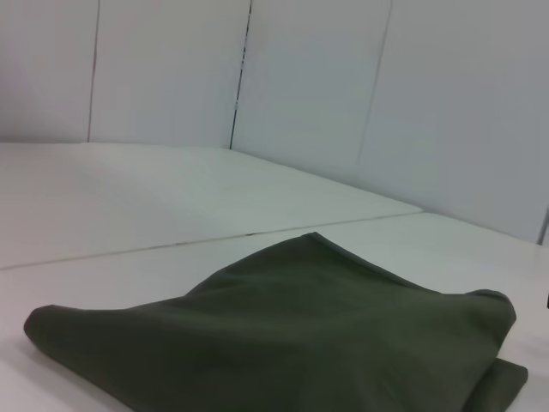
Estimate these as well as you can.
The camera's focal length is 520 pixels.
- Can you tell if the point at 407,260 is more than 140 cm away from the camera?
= No.
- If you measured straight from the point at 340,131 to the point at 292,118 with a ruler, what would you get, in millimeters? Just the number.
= 137
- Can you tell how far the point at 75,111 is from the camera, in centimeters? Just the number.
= 103.1
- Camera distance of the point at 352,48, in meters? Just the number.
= 1.079
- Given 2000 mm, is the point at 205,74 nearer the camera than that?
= Yes.
